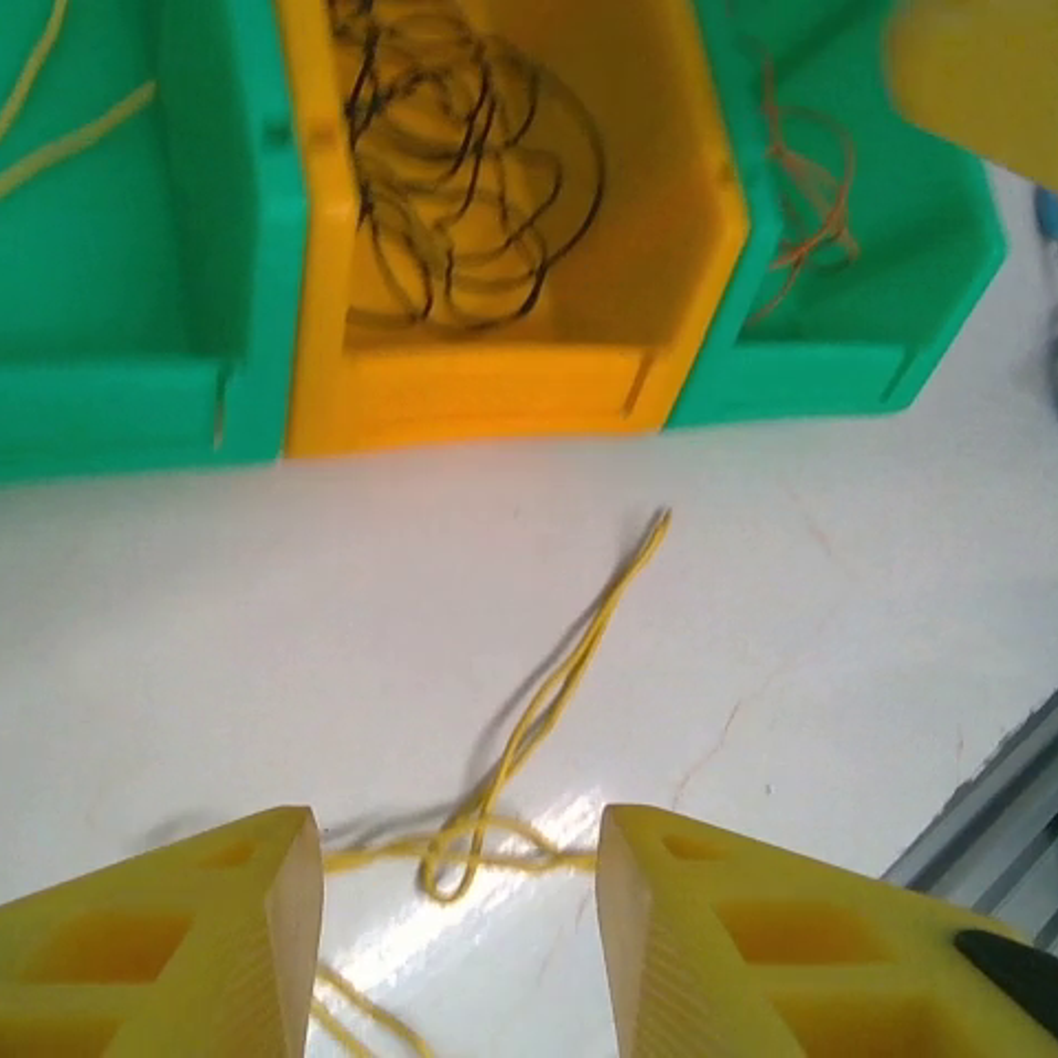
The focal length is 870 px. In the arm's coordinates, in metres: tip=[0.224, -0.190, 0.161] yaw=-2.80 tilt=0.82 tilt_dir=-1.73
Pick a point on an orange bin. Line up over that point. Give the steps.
Orange bin: at (598, 362)
Where the gripper would land: (203, 793)
Gap right in the image ≈ 0.092 m
Gap up in the image ≈ 0.114 m
Image right, in the arm's axes = (cos(yaw), sin(yaw)) = (cos(-2.80), sin(-2.80)) = (-0.942, -0.335)
Image up, in the arm's axes = (-sin(yaw), cos(yaw)) = (0.335, -0.942)
Move = gap right × image right + gap up × image up = 0.092 × (-0.942, -0.335) + 0.114 × (0.335, -0.942) = (-0.048, -0.138) m
New position = tip + move = (0.224, -0.190) + (-0.048, -0.138) = (0.176, -0.328) m
Distance to move = √((-0.048)² + (-0.138)²) = 0.146 m
Lined up before the move (within 0.02 m)? 0.146 ≥ 0.02, so no
